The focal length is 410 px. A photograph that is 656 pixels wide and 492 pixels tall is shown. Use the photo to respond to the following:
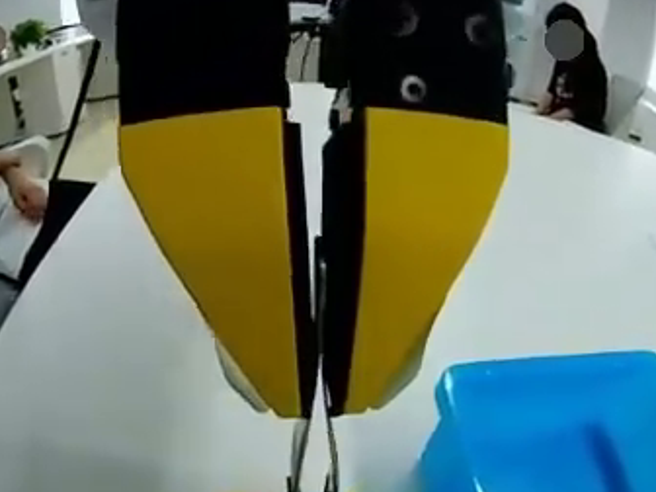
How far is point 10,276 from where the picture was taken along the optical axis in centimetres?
21.6

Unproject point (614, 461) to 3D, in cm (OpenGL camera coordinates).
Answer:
(14.1, -9.6, -14.3)

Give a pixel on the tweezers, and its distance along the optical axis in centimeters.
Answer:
[313, 473], 14.4 centimeters

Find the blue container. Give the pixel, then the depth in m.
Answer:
[543, 405], 0.142 m

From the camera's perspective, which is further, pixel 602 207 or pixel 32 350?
pixel 602 207

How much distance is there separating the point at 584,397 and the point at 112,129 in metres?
3.34

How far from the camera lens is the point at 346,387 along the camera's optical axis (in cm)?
6.1

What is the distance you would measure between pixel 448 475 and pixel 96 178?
95.54 inches

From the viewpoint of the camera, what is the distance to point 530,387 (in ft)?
0.44

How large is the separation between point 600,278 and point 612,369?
0.580 feet

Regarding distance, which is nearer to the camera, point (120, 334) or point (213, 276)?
point (213, 276)

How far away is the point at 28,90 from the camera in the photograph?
2576 mm

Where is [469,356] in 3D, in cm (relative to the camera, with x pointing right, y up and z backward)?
(7.6, -5.6, -20.4)

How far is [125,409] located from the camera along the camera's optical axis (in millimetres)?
159

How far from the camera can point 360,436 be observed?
16.0cm

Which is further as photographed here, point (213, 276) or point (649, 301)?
point (649, 301)

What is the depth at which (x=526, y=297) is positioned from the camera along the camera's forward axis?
249mm

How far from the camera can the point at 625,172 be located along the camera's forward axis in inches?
21.75

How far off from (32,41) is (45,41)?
16.04 inches
